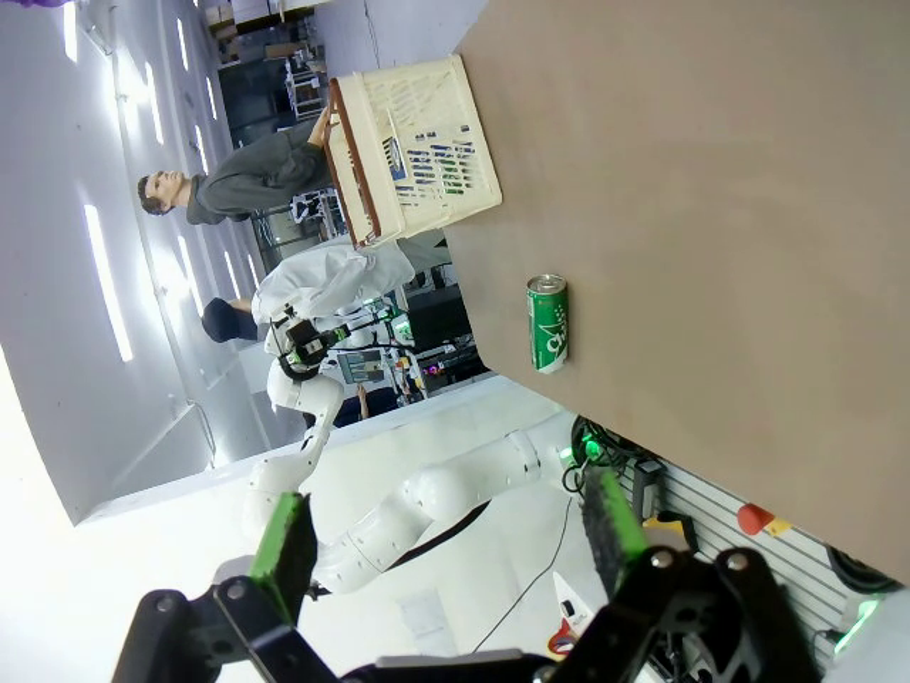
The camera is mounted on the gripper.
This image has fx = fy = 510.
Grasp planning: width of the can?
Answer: Just about 0.050 m.
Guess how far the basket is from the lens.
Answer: The basket sits about 0.707 m away.
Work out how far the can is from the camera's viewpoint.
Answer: It's 0.648 m away.
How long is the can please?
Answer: Approximately 0.137 m.
